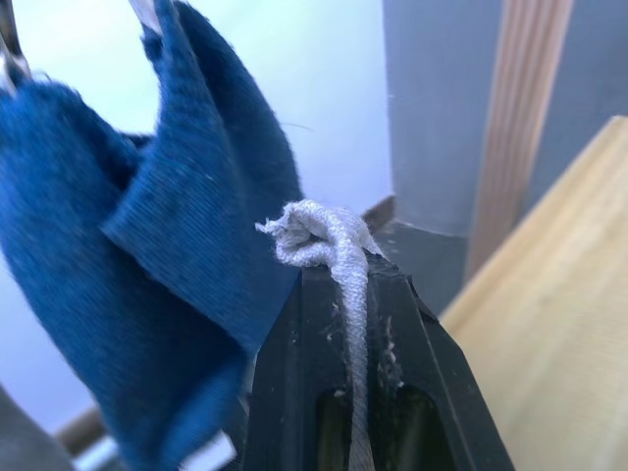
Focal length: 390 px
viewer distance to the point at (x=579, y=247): 24.9 centimeters.
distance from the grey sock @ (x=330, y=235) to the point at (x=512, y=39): 29.8 centimeters.
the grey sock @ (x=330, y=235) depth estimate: 8.3 centimeters.
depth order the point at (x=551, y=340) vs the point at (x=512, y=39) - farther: The point at (x=512, y=39).
